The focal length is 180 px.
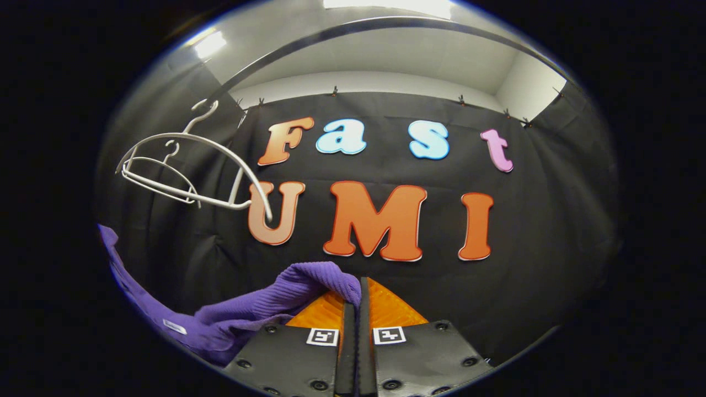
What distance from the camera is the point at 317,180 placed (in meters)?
0.75

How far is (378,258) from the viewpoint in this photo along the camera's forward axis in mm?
629

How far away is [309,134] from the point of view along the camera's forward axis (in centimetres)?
82.1

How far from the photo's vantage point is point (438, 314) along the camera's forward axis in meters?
0.53

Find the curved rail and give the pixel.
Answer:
(353,27)

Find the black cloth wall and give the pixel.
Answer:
(540,231)

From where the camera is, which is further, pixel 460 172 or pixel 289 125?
pixel 289 125

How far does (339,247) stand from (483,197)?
2.084 feet

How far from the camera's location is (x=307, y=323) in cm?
7.5

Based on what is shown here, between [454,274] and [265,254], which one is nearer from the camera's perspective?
[454,274]

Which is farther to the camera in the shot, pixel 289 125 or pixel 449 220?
pixel 289 125

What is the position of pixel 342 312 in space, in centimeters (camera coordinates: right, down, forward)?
(-0.7, 7.5, 8.8)

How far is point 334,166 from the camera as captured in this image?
74.7 cm

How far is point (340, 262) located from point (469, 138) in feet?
2.76

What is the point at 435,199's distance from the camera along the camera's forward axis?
62.7 centimetres

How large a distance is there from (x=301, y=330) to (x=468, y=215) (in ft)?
2.32

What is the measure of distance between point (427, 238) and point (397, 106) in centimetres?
71.9

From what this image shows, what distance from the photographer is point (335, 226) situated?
686 mm

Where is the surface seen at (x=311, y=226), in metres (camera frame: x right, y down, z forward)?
(-0.173, 0.111, 0.716)

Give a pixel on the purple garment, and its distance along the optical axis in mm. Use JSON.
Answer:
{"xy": [259, 309], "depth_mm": 104}
